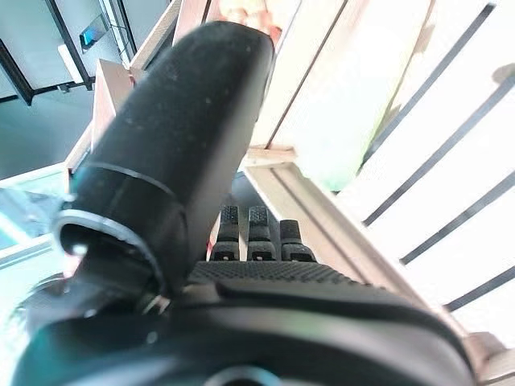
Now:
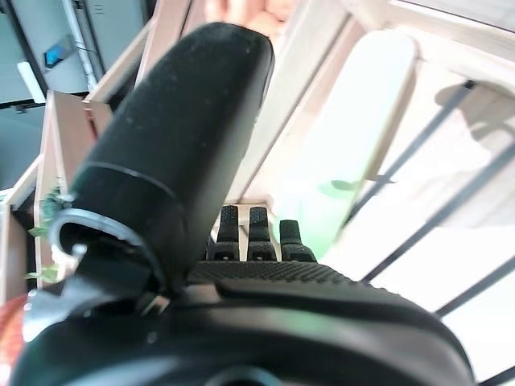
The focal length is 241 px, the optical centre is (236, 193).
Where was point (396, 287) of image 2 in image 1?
[405, 214]
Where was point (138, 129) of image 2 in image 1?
on the gripper
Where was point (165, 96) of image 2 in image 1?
on the gripper
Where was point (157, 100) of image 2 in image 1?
on the gripper
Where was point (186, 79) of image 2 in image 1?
on the gripper
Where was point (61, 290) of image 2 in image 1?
on the gripper
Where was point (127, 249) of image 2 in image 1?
on the gripper
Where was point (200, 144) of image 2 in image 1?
on the gripper
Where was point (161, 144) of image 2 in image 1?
on the gripper
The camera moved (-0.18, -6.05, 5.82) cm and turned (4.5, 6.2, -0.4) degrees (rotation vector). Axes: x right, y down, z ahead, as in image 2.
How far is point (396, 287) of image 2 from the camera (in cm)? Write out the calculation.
Same point in image 1: (405, 214)
Lens distortion: small
With the camera's turn undone = (405, 214) rotated by (-4.5, -6.2, 0.4) degrees = (370, 232)
Disparity in y = 232 - 287 = -55 px
Pixels from centre = 232 - 193 = 39 px
Depth = (focal length * move down - pixels from centre * move ahead) / disparity = (241 * (-6.05) - 39 * 5.82) / (-55) = (-1458.05 - 226.98) / (-55) = -1685.03 / (-55) = 30.6 cm
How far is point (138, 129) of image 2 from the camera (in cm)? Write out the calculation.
Same point in image 1: it moves with the camera, so can't triangulate
Depth ≈ 5.8 cm
